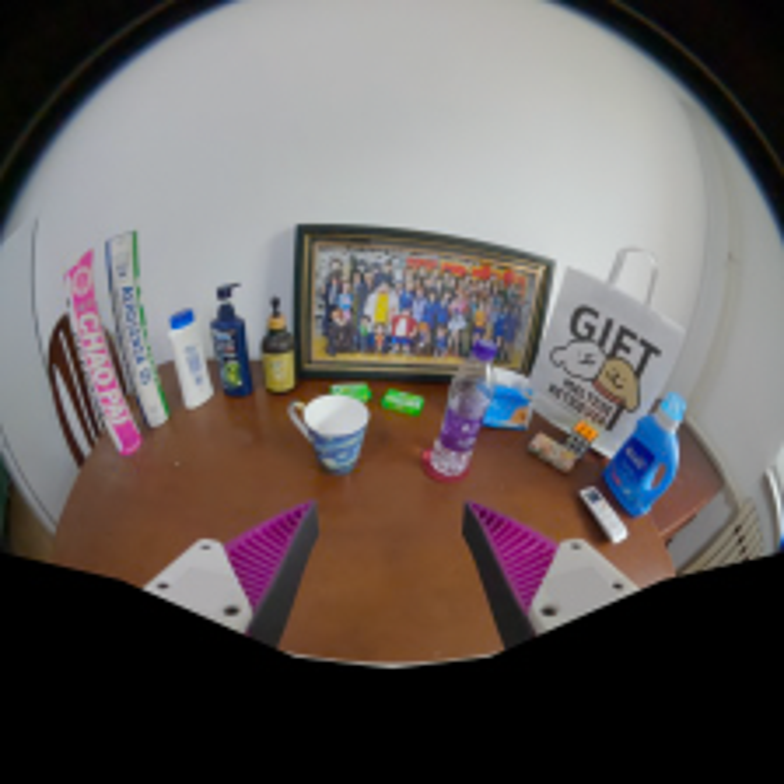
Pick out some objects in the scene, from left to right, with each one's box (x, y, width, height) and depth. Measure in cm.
1. white bottle blue cap: [172, 308, 24, 21]; 47.1 cm
2. dark blue pump bottle: [210, 284, 42, 112]; 51.5 cm
3. yellow pump bottle: [262, 298, 32, 94]; 56.5 cm
4. blue and white mug: [287, 396, 84, 80]; 45.0 cm
5. framed group photo: [294, 224, 259, 158]; 64.5 cm
6. green small packet: [329, 385, 42, 17]; 64.3 cm
7. green small packet: [382, 388, 42, 28]; 62.8 cm
8. purple plastic water bottle: [430, 340, 67, 136]; 40.0 cm
9. blue tissue pack: [483, 371, 49, 59]; 61.7 cm
10. white gift bag: [532, 248, 150, 207]; 52.6 cm
11. white remote control: [578, 486, 48, 56]; 40.3 cm

